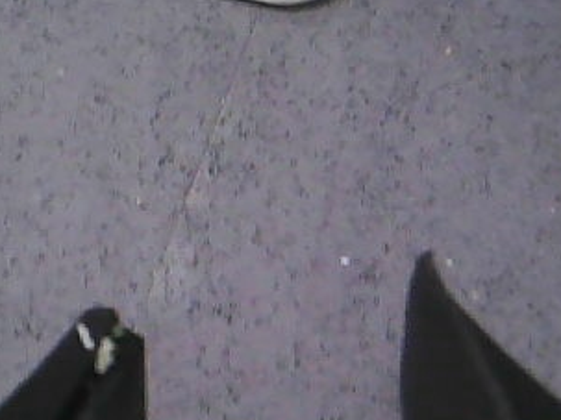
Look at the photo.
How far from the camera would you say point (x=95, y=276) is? Roughly 0.370 meters from the viewpoint.
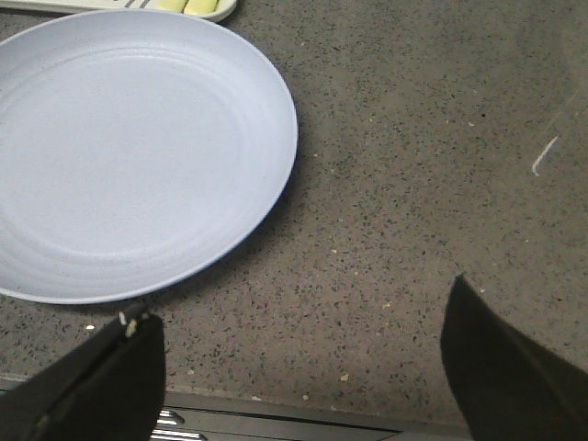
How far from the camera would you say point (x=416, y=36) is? Roughly 0.381 meters from the viewpoint.
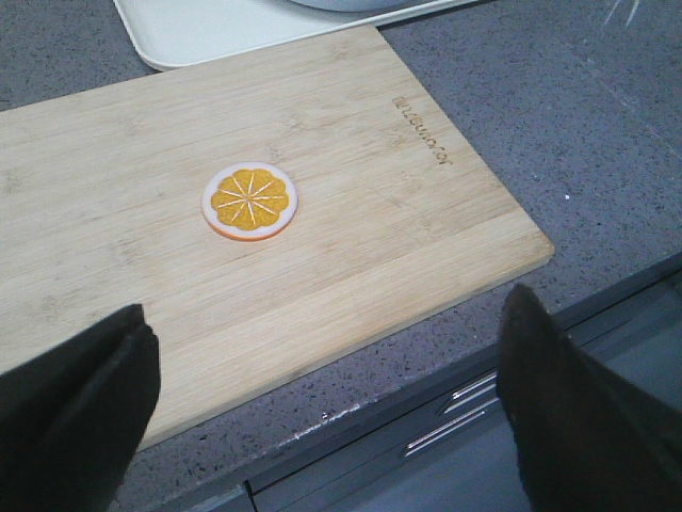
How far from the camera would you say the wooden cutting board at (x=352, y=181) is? Roughly 0.335 meters from the viewpoint.
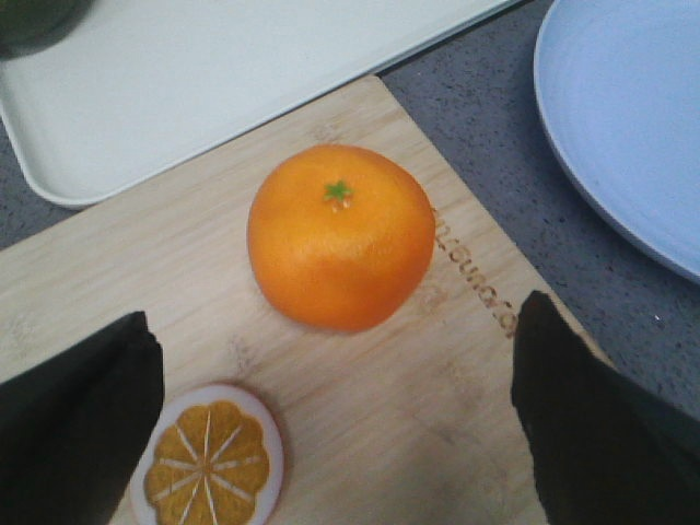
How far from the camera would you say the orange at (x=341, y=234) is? Roughly 0.189 meters from the viewpoint.
